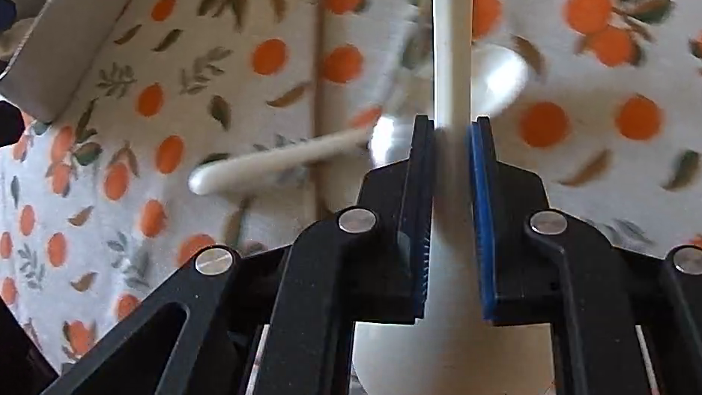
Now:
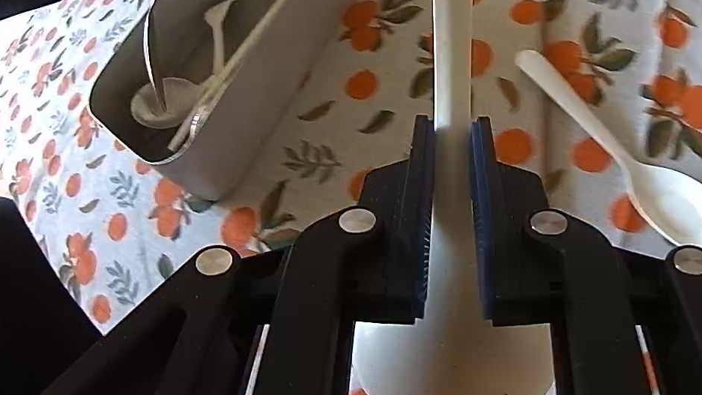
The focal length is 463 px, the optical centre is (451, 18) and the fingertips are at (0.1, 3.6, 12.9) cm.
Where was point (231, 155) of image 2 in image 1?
[54, 77]
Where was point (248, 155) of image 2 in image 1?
[74, 80]
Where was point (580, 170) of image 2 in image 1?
[328, 81]
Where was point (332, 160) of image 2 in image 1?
[130, 78]
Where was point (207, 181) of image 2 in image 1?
[40, 104]
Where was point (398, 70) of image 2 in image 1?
out of view
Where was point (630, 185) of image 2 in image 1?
[376, 98]
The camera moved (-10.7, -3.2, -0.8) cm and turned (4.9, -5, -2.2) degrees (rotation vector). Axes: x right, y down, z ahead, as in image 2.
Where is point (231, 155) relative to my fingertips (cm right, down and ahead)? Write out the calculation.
Match in image 1: (54, 77)
Lens distortion: too large to triangulate
Estimated depth: about 23.3 cm
Right of the camera: about -12.5 cm
Down from the camera: about 7.7 cm
Offset = (right, down, depth) - fingertips = (-12.5, 7.7, 23.3) - (0.1, 3.6, 12.9) = (-12.6, 4.1, 10.4) cm
Would closing now pinch that exact spot? no
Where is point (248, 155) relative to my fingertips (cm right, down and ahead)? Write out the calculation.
Match in image 1: (74, 80)
Lens distortion: too large to triangulate
Estimated depth: about 24.7 cm
Right of the camera: about -12.0 cm
Down from the camera: about 8.1 cm
Offset = (right, down, depth) - fingertips = (-12.0, 8.1, 24.7) - (0.1, 3.6, 12.9) = (-12.1, 4.5, 11.8) cm
Would closing now pinch that exact spot? no
